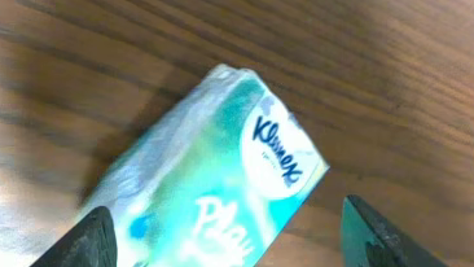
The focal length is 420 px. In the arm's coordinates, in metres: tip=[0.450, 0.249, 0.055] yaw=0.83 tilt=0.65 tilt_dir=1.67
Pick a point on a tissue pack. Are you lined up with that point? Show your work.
Tissue pack: pixel (201, 205)
Going straight down, the gripper lands at: (170, 210)
Error right in the image ~ 0.009 m
Error up in the image ~ 0.002 m
Image right, in the arm's axes = (cos(yaw), sin(yaw)) = (cos(0.83), sin(0.83)) = (0.675, 0.738)
Image up, in the arm's axes = (-sin(yaw), cos(yaw)) = (-0.738, 0.675)
Move = error right * image right + error up * image up = 0.009 * (0.675, 0.738) + 0.002 * (-0.738, 0.675) = (0.005, 0.008) m
Target = tip + move = (0.450, 0.249) + (0.005, 0.008) = (0.455, 0.257) m
Distance to move = sqrt(0.005**2 + 0.008**2) = 0.009 m
Lined up (within 0.02 m)? 0.009 < 0.02, so yes
